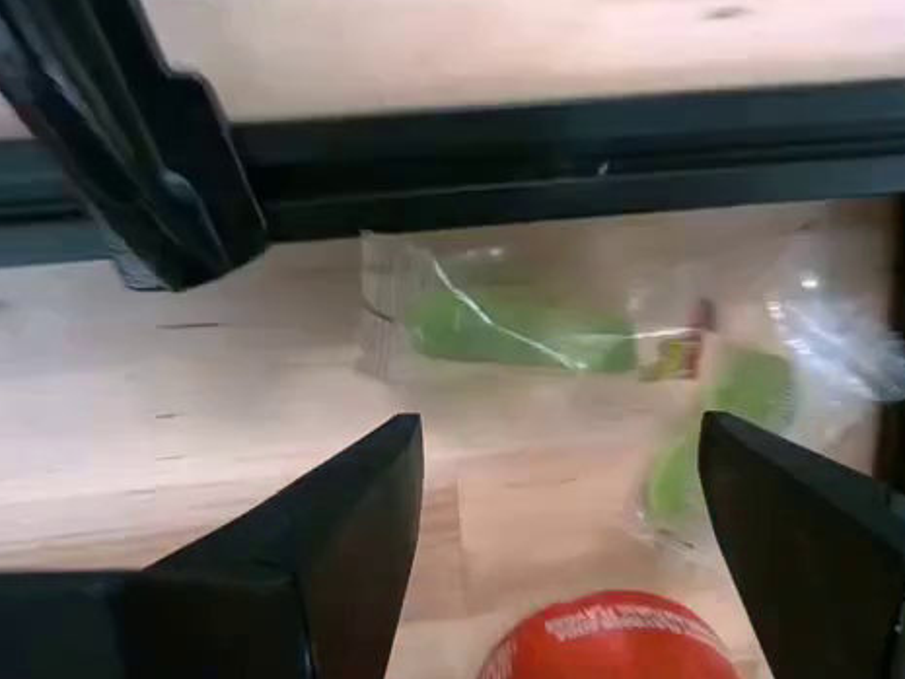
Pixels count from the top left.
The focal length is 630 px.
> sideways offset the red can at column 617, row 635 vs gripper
right by 12 millimeters
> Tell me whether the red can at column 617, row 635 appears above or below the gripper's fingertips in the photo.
below
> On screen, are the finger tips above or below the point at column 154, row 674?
above
